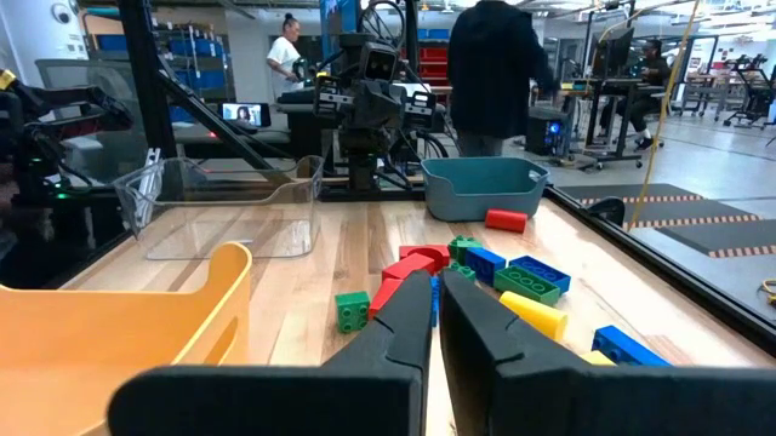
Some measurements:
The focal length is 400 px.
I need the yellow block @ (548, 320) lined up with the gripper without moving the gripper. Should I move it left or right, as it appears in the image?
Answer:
Left
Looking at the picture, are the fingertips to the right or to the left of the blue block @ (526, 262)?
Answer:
Left
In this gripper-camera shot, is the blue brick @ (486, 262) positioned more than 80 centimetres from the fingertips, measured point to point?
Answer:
No
